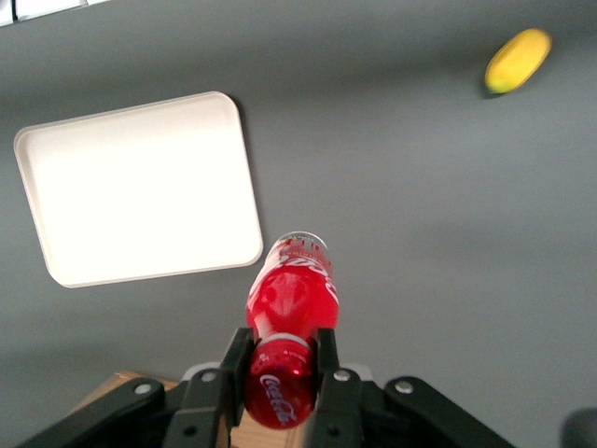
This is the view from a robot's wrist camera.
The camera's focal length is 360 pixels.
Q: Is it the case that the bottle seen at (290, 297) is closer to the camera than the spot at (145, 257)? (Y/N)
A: Y.
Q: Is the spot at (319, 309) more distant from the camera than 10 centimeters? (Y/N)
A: Y.
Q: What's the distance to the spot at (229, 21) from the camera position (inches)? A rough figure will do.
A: Close to 20 inches.
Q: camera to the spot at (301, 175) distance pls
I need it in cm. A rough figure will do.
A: 53 centimeters or so.
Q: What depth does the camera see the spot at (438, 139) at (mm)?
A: Depth: 500 millimeters.
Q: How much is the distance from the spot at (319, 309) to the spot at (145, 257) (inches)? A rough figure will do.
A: Best guess: 19 inches.
